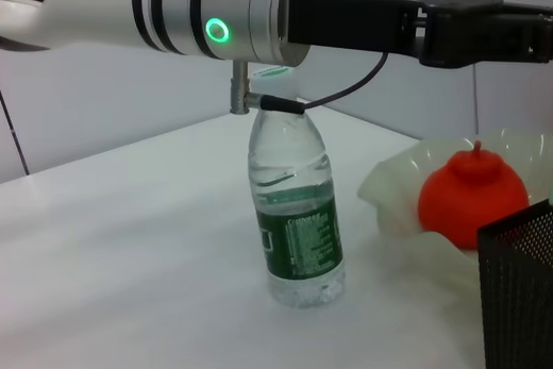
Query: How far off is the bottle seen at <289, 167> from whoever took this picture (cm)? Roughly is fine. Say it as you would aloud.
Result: Forty-four centimetres.
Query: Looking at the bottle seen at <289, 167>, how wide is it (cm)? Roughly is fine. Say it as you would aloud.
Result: Six centimetres.
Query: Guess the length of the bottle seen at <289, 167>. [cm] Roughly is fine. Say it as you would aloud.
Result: Fifteen centimetres.
